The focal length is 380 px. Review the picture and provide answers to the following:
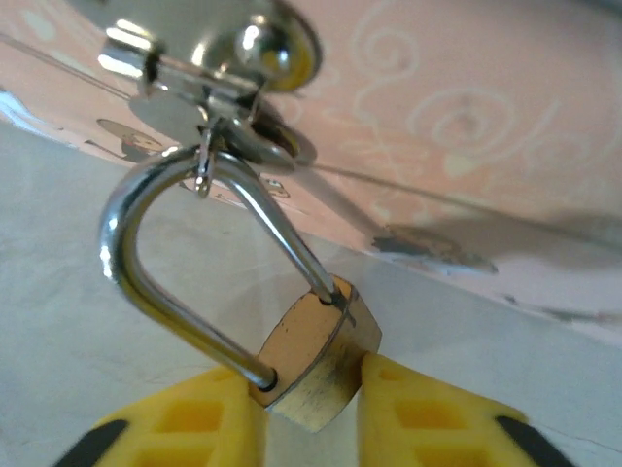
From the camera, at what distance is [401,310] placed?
0.343 ft

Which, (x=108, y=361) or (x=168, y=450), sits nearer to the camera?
(x=168, y=450)

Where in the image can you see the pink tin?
[466, 107]

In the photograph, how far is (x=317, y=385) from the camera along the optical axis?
0.268 ft

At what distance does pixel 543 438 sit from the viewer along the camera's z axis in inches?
2.27

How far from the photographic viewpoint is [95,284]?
9.8 centimetres

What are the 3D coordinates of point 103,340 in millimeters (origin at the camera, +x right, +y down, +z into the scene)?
(-51, 27, 96)

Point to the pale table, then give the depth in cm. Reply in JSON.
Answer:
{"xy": [78, 321], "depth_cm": 9.6}

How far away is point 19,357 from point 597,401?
15.2cm

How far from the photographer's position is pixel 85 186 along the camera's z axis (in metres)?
0.102

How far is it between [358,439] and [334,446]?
1.1 cm

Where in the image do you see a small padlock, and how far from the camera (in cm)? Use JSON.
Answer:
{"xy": [316, 365], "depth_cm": 7.9}

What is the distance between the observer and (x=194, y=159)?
55 millimetres

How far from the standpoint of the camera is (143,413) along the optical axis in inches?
2.57

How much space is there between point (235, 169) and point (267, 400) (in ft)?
0.161

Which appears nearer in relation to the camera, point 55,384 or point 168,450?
point 168,450

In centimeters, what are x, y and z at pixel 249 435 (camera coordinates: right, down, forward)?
(-1.0, 3.7, 7.1)

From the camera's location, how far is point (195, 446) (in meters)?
0.057

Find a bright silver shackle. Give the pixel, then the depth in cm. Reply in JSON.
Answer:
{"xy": [146, 243], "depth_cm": 10.1}

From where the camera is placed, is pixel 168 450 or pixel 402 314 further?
pixel 402 314
